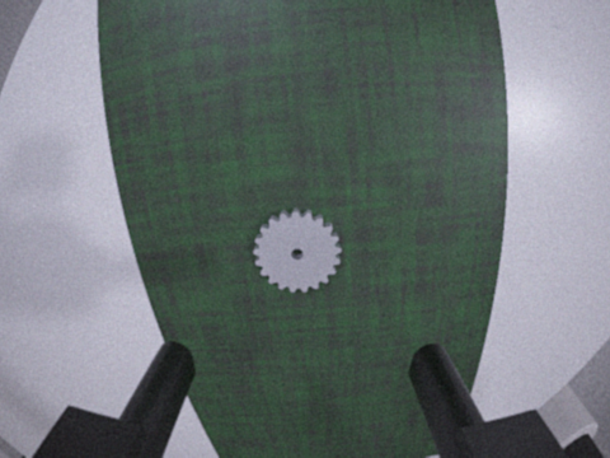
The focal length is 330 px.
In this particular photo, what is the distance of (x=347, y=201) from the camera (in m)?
0.183

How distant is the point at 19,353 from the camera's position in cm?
24.4

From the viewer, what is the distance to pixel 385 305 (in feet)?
0.674

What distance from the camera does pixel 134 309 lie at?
0.214 meters

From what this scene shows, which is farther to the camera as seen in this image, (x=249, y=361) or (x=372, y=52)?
(x=249, y=361)

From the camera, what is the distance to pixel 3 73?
0.782 meters

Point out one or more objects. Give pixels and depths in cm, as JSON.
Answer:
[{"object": "gear", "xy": [301, 238], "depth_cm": 18.2}]

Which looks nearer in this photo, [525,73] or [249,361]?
[525,73]

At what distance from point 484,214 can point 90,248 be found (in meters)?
0.269

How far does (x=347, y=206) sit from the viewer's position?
18.4 cm

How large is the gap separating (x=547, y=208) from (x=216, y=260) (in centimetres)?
22.7

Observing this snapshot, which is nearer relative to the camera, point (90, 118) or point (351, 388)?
point (90, 118)

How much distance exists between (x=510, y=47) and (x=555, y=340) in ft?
0.811

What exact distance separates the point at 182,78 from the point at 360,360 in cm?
21.9

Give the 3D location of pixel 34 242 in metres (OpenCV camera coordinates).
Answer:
(-0.217, 0.011, 0.198)

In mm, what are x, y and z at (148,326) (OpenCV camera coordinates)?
(-118, 73, 219)

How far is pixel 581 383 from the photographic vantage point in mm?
1266

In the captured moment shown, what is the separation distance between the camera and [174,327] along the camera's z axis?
0.215 meters
